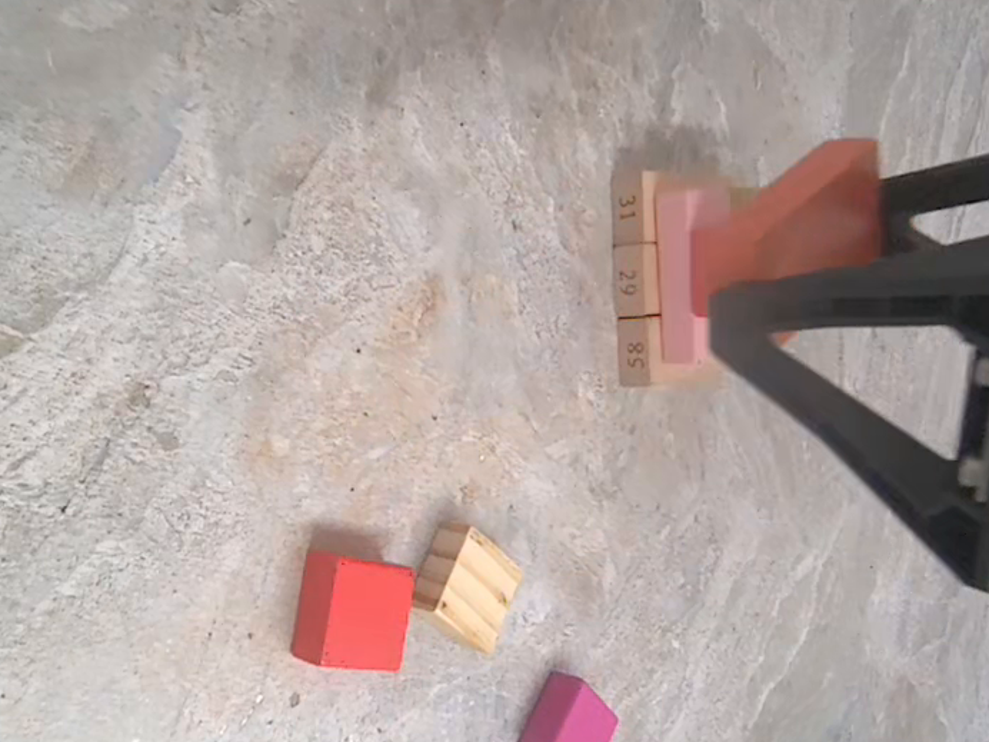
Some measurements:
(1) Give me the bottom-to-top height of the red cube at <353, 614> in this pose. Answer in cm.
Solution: 1.6 cm
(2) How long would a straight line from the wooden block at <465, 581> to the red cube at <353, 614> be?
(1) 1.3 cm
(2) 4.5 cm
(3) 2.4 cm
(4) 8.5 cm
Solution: (2) 4.5 cm
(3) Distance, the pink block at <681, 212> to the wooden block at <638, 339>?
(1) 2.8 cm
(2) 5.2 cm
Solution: (2) 5.2 cm
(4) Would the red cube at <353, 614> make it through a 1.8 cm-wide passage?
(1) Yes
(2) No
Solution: (2) No
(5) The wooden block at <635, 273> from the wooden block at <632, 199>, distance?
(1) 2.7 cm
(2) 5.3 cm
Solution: (1) 2.7 cm
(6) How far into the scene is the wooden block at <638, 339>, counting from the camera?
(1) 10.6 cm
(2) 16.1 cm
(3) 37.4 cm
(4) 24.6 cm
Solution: (3) 37.4 cm
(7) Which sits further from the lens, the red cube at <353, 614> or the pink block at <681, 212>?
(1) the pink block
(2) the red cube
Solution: (1) the pink block
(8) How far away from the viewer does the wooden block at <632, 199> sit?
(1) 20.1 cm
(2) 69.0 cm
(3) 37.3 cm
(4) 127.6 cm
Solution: (3) 37.3 cm
